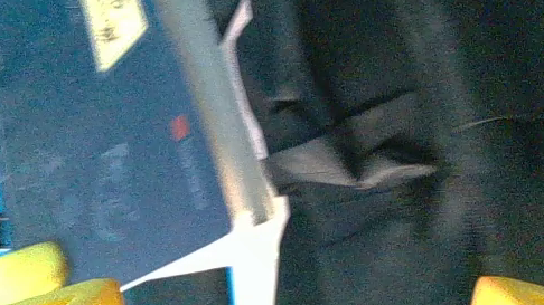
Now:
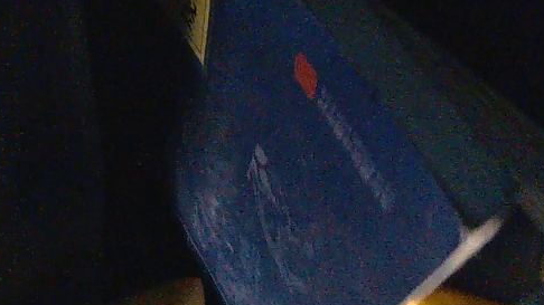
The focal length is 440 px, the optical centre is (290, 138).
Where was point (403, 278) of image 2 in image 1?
on the gripper
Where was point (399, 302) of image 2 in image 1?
on the gripper
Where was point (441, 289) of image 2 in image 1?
on the gripper
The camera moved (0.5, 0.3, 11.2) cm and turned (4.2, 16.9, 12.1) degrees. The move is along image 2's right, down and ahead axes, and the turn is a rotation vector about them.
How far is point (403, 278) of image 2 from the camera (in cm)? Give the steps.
Same point in image 1: it moves with the camera, so can't triangulate
Estimated depth ≈ 8.1 cm
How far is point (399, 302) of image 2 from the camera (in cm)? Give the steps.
Same point in image 1: it moves with the camera, so can't triangulate
Estimated depth ≈ 8.4 cm
